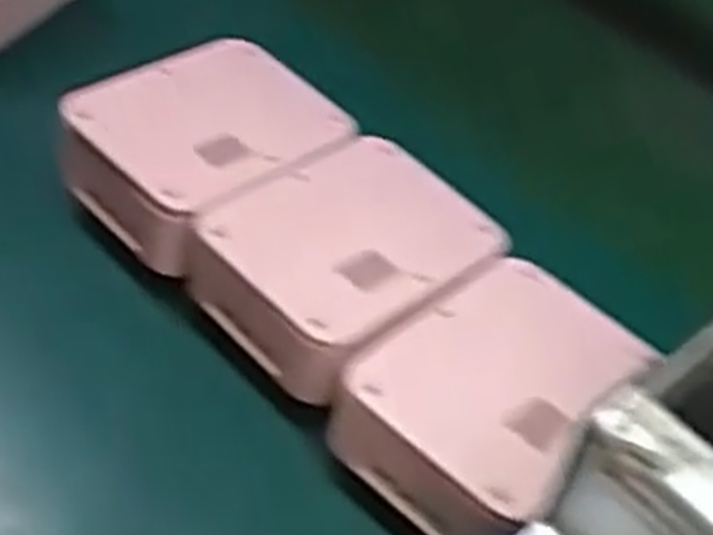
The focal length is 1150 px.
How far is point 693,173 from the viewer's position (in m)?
0.747

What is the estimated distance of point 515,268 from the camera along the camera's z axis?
537mm

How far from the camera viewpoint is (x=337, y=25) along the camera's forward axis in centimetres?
91.1

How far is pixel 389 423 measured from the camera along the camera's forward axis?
1.532 feet

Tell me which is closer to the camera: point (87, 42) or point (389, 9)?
point (87, 42)

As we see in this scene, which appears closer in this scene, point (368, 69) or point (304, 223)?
point (304, 223)

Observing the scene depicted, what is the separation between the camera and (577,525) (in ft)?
1.357

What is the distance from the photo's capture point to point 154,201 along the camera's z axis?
530 millimetres

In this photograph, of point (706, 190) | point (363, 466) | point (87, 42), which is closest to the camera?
point (363, 466)

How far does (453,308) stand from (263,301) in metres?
0.085

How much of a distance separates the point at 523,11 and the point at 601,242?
184mm

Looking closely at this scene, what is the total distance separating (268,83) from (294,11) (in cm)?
32.7

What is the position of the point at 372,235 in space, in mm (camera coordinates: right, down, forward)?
(7, -15, 529)

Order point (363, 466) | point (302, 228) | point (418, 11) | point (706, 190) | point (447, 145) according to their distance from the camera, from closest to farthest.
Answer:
point (363, 466) < point (302, 228) < point (706, 190) < point (418, 11) < point (447, 145)

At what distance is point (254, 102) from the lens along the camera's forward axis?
0.586m

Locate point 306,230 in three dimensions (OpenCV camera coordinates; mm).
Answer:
(-23, -17, 530)

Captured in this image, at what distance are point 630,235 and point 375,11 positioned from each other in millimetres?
274

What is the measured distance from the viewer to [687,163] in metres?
0.751

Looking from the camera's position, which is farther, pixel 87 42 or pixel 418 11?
pixel 418 11

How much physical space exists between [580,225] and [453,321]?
11.81 inches

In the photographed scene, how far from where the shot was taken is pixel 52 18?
25.75 inches

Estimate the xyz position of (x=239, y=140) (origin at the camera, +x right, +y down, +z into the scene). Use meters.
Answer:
(-0.058, -0.063, 0.565)

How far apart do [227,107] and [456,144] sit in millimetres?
414
